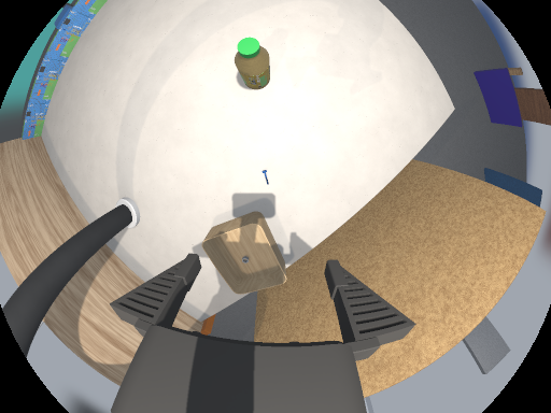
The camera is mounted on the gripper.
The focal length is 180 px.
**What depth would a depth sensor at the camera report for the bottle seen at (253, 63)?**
20.3 centimeters

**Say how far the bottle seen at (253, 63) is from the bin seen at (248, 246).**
38.8 centimeters

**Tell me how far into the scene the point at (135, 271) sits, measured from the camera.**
48.9 centimeters

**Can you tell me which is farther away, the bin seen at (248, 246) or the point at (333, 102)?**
the bin seen at (248, 246)

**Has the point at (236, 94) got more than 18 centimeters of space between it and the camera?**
yep

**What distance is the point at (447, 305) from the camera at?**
27.0 centimeters

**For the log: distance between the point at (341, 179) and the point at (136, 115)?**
52.4 centimeters

